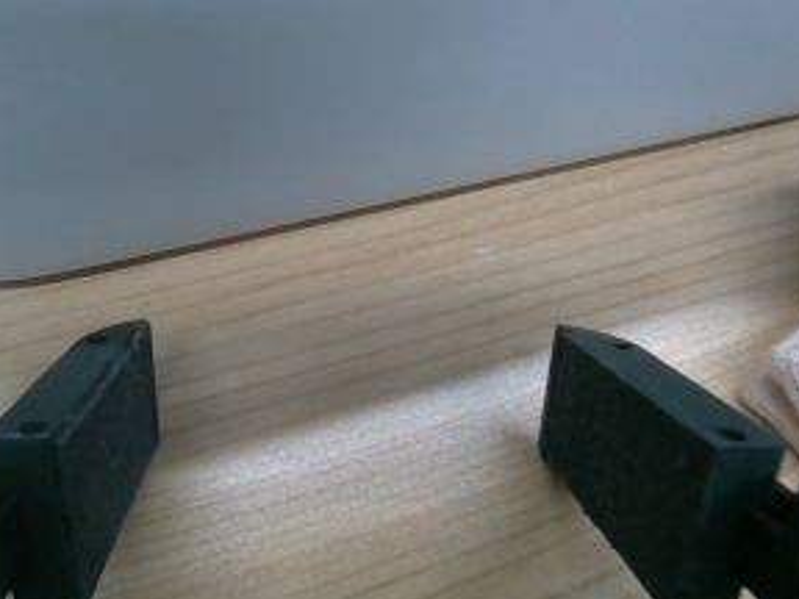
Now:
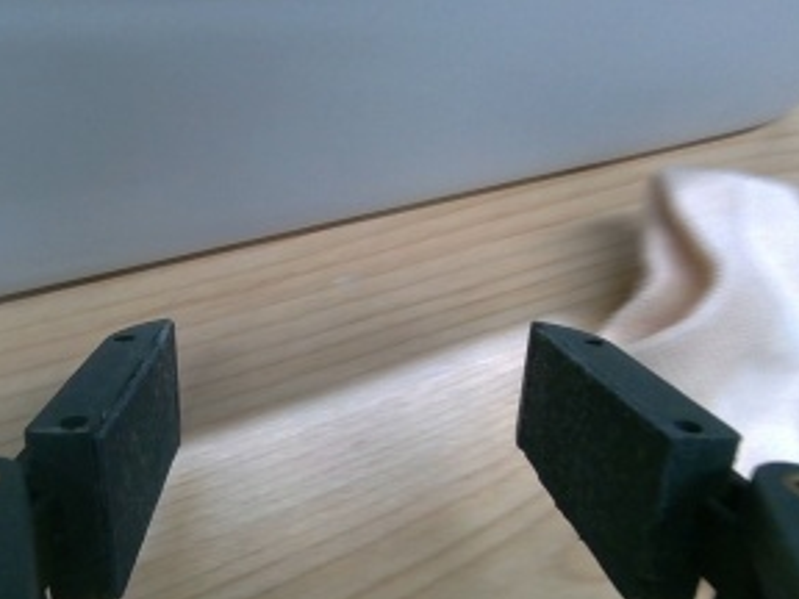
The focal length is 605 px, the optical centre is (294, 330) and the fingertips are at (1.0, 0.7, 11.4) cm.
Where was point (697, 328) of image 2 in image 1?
out of view
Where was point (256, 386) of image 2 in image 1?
[392, 368]
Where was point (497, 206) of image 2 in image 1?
[665, 167]
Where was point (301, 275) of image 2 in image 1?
[437, 245]
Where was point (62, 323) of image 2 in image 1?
[175, 292]
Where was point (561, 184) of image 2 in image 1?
[742, 141]
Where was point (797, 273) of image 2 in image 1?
out of view
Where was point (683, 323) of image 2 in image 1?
out of view
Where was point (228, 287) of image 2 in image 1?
[357, 256]
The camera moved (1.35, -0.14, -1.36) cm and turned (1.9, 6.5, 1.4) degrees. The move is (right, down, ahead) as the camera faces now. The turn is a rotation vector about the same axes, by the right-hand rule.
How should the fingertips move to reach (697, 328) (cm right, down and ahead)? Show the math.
Match in image 1: out of view, so can't triangulate
Estimated depth ≈ 13.4 cm
Right of the camera = (x - centre x) × depth / focal length = (697 - 294) × 13.4 / 605 = 8.9 cm
Down from the camera = (y - centre y) × depth / focal length = (328 - 330) × 13.4 / 605 = 0.0 cm
From the fingertips = (right, down, depth) - fingertips = (8.9, 0.0, 13.4) - (1.0, 0.7, 11.4) = (7.9, -0.7, 2.0) cm
If I closed now, would that point be between the fingertips? no
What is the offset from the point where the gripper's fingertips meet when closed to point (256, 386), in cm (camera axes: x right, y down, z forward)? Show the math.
Match in image 1: (392, 368)
Lens distortion: small
Without the rotation = (392, 368) rotated by (-1.9, -6.5, -1.4) degrees = (324, 386)
Disparity in x = 324 - 256 = 68 px
Pixels from centre = 324 - 294 = 30 px
Depth = (focal length × move right - pixels from centre × move ahead) / disparity = (605 × 1.35 - 30 × (-1.36)) / 68 = (816.75 - (-40.8)) / 68 = 857.55 / 68 = 12.6 cm
Right of the camera = (x - centre x) × depth / focal length = (256 - 294) × 12.6 / 605 = -0.8 cm
Down from the camera = (y - centre y) × depth / focal length = (386 - 330) × 12.6 / 605 = 1.2 cm
From the fingertips = (right, down, depth) - fingertips = (-0.8, 1.2, 12.6) - (1.0, 0.7, 11.4) = (-1.8, 0.5, 1.2) cm
If I closed now, would that point be between the fingertips? maybe
